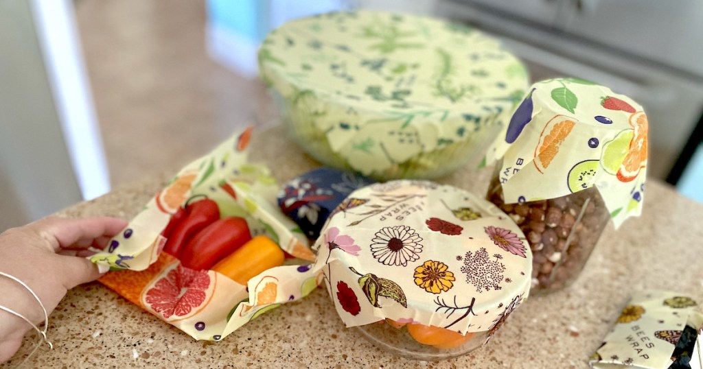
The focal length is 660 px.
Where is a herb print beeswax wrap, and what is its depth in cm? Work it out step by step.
Pixel: (391, 91)
Opposite edges: (261, 75), (516, 104)
Size in the image = √((516 − 261)² + (104 − 75)²) = 257 px
Physical size ≈ 25.0 cm
Distance = focal length × physical size ÷ size in the image = 660 × 25.0 ÷ 257 = 64.2 cm
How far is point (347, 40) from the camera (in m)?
0.73
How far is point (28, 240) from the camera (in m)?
0.49
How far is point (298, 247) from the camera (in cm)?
55.1
